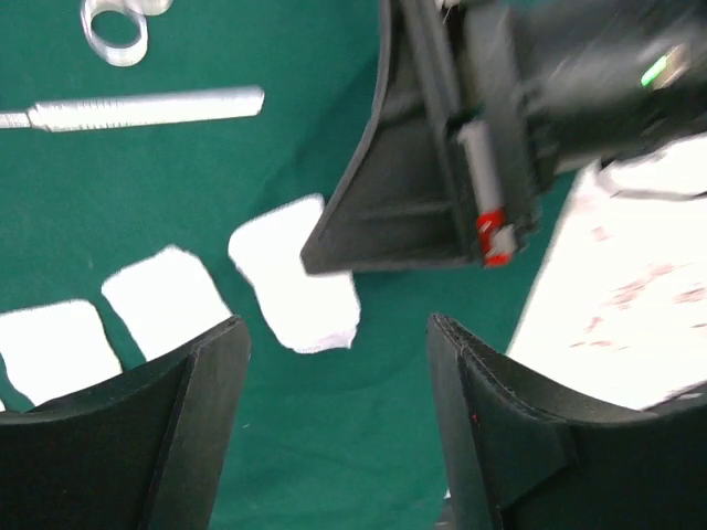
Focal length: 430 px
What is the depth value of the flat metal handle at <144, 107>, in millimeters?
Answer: 208
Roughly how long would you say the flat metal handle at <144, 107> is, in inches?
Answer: 4.3
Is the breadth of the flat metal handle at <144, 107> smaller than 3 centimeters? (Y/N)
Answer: Y
